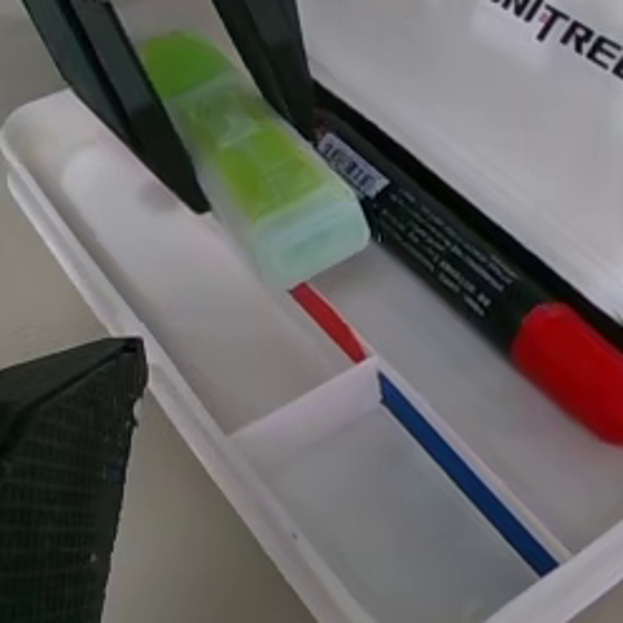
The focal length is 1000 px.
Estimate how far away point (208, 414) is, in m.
0.202
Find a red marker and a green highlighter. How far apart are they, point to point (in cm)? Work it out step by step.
Red marker: at (538, 331), depth ≈ 21.9 cm
Green highlighter: at (281, 200), depth ≈ 20.3 cm
Gap in the image plane ≈ 6.1 cm
Depth gap = 21.9 - 20.3 = 1.6 cm
Distance = sqrt(gap in the image plane^2 + depth gap^2) = sqrt(6.1^2 + 1.6^2) = 6.3 cm
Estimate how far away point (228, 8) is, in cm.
21.5
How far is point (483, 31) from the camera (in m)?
0.252
